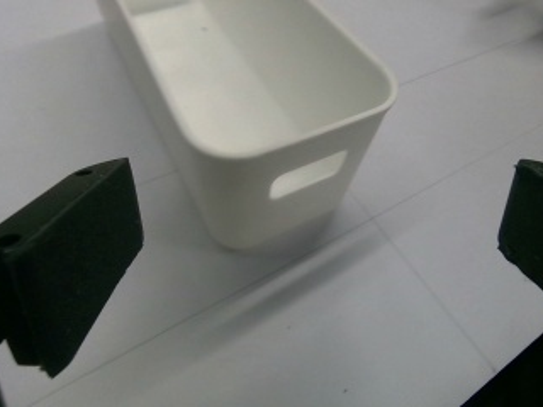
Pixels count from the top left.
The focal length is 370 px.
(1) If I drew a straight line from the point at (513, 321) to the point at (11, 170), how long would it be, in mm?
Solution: 316 millimeters
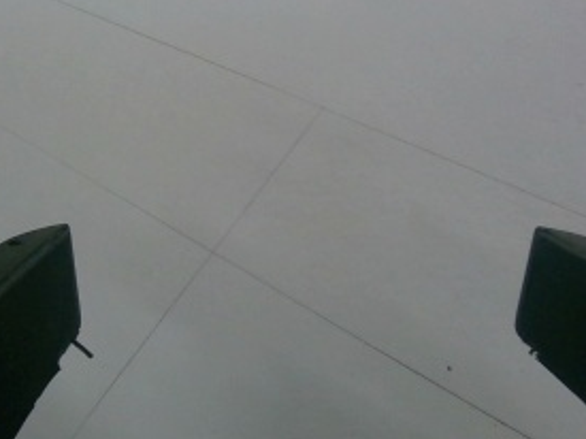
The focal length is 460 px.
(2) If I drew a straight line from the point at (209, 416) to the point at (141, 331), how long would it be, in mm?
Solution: 43 millimeters
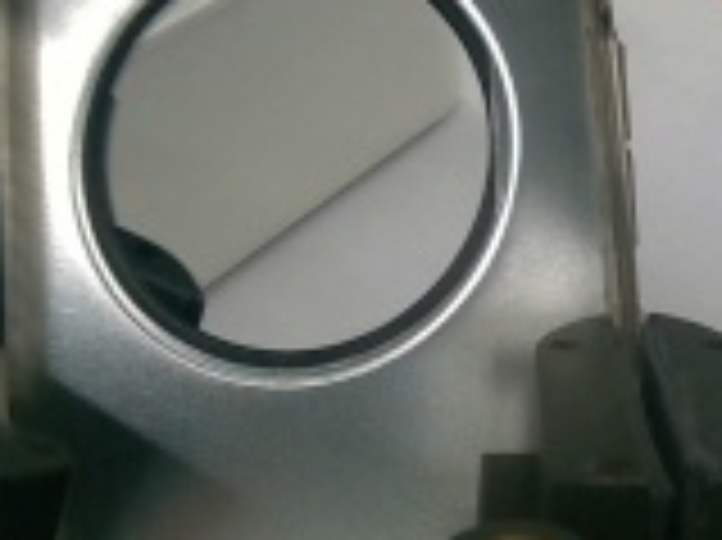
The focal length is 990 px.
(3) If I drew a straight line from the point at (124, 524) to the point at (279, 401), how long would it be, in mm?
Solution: 20 millimeters
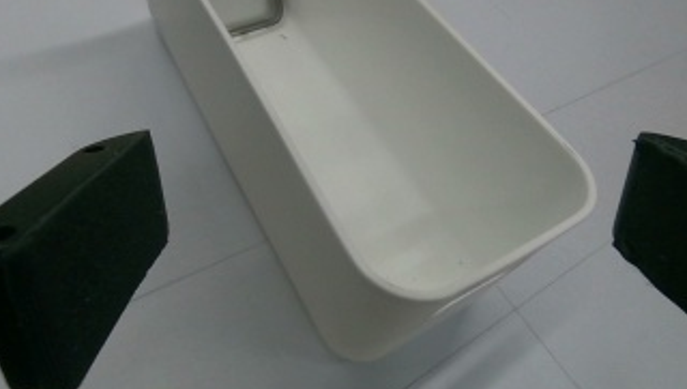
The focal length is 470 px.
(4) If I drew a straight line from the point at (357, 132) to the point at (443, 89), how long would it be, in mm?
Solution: 77 millimeters
